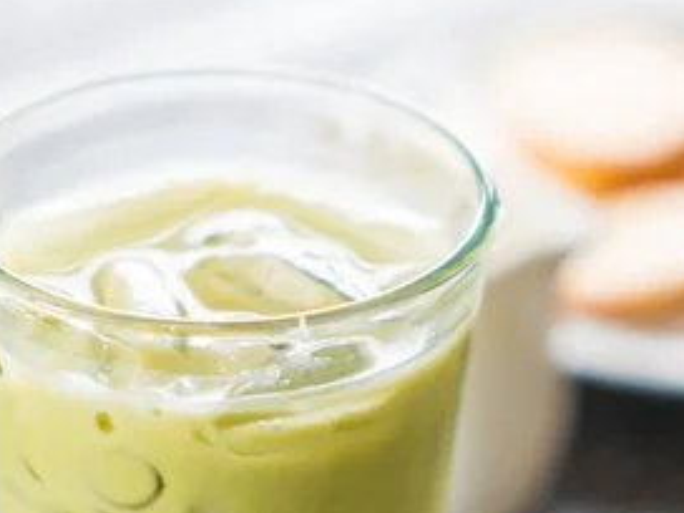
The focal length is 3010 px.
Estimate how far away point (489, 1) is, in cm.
78.4
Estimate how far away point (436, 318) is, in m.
0.431
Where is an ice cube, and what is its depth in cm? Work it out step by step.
Location: (260, 285)
Edge pixels: (187, 277), (345, 297)
Size in the image = √((345 − 187)² + (297 − 277)²) = 159 px
Real size ≈ 2.3 cm
Distance from the camera = focal length × real size ÷ size in the image = 3010 × 2.3 ÷ 159 = 43.5 cm
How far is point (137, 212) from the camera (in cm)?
45.7
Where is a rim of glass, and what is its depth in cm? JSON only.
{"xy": [227, 325], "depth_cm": 40.9}
